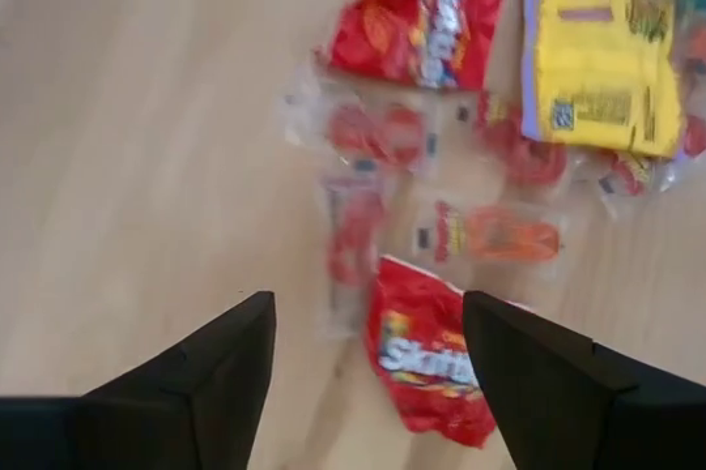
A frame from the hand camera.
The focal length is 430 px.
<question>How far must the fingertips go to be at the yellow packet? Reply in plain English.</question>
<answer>Distance is 0.159 m.</answer>
